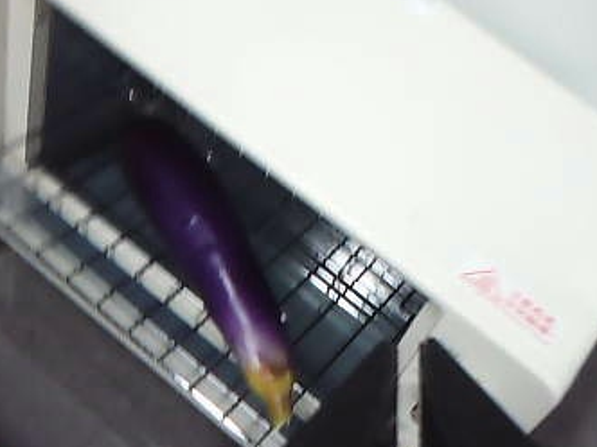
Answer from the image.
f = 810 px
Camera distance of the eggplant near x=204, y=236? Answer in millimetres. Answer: 478 millimetres
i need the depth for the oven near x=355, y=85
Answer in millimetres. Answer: 435 millimetres
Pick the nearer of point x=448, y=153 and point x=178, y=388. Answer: point x=448, y=153
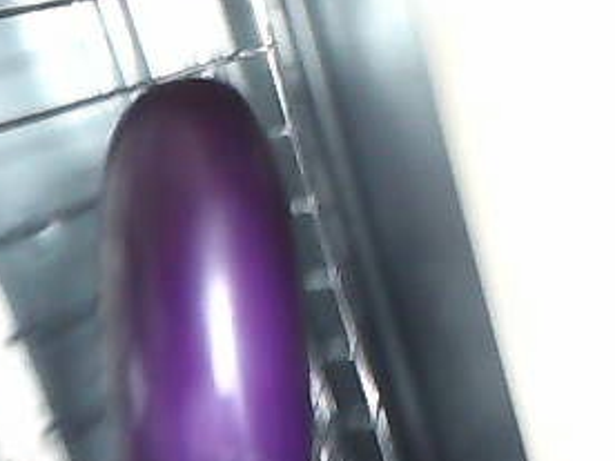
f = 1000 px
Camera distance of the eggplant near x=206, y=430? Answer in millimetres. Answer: 215 millimetres
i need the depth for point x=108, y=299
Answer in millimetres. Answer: 232 millimetres
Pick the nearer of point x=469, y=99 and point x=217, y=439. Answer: point x=469, y=99
